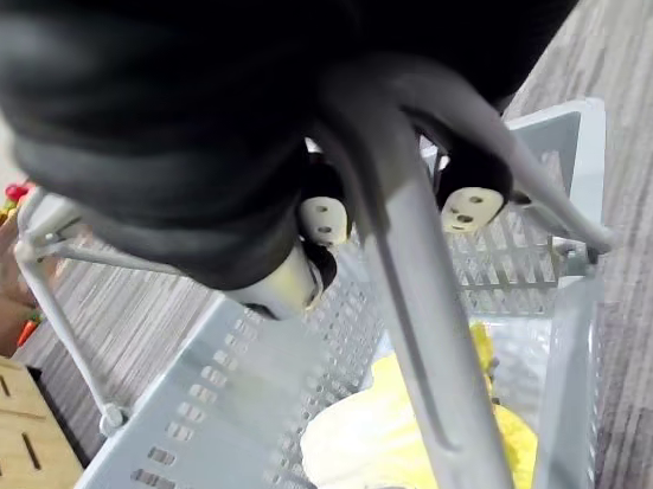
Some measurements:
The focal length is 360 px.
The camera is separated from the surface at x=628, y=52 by 68.6 centimeters.
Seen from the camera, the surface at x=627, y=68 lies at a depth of 66.6 centimeters.
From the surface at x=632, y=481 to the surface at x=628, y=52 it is 74.5 centimeters.
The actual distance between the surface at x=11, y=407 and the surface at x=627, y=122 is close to 167.4 centimeters.
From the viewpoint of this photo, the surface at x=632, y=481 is 35.9 centimeters away.
